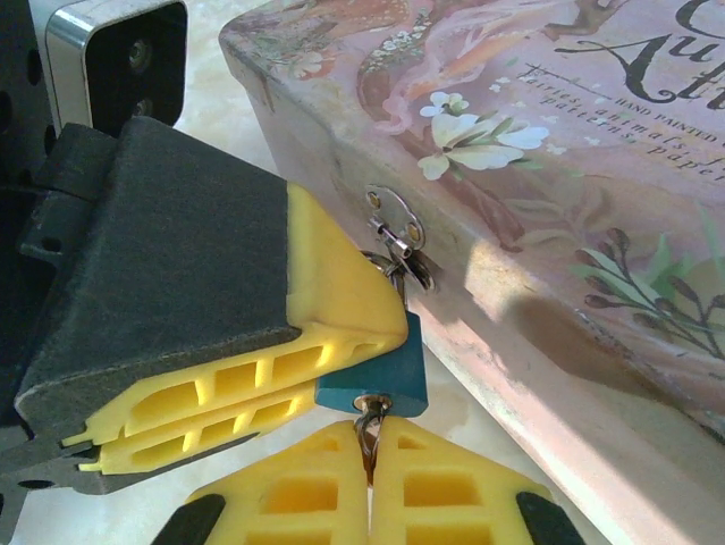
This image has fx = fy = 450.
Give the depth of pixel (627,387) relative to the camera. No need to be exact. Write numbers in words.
Eighty millimetres
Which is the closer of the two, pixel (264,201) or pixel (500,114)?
Pixel (264,201)
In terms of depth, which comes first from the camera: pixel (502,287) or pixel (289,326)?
Pixel (289,326)
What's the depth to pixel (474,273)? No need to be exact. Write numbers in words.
One hundred four millimetres
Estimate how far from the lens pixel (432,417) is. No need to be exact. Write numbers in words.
One hundred sixty-one millimetres
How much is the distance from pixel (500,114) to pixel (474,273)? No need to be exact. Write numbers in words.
Forty-six millimetres
